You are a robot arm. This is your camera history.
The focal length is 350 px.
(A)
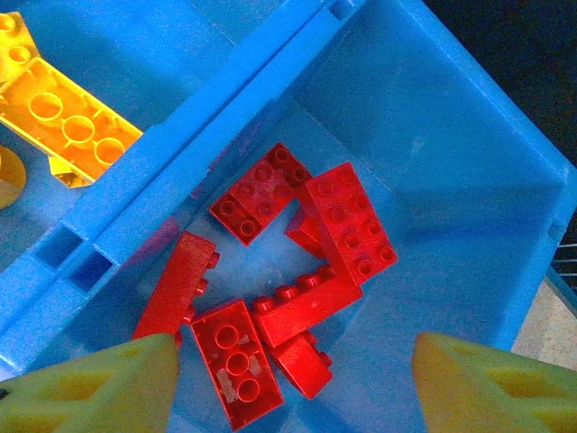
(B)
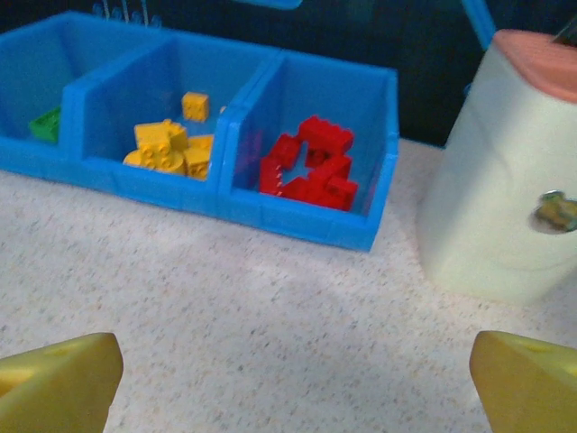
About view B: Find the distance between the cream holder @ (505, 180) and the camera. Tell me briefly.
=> Depth: 252 mm.
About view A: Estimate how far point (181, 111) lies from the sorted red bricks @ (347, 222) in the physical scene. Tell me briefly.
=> Straight line: 110 mm.
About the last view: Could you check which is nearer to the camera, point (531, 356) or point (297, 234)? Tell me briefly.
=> That's point (531, 356).
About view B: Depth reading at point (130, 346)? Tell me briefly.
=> It's roughly 275 mm from the lens.
